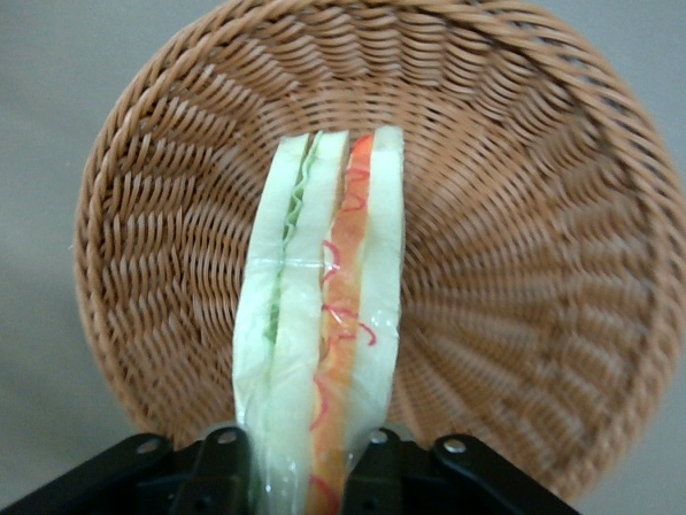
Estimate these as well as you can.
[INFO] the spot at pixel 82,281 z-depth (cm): 23.2
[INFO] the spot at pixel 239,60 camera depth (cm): 20.5
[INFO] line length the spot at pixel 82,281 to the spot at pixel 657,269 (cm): 27.4
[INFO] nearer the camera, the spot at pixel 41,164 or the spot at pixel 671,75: spot at pixel 671,75
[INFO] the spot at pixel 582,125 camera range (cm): 18.5
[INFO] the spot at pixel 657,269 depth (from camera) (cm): 18.7
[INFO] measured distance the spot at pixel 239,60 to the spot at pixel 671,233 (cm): 20.2
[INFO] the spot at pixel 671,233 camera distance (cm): 18.2
